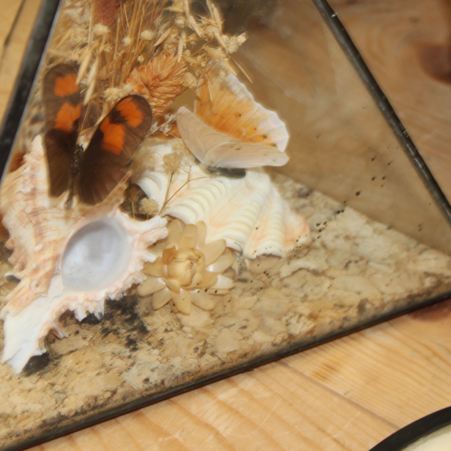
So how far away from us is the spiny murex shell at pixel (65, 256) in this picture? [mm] 292 millimetres.
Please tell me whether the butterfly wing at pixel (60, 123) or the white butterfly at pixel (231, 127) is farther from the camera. The white butterfly.
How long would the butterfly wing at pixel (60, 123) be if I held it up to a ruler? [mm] 45 millimetres.
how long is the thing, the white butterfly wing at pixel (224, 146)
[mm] 49 millimetres.
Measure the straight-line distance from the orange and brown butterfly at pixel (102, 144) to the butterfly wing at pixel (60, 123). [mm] 17 millimetres.
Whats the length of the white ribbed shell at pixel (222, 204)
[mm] 81 millimetres.
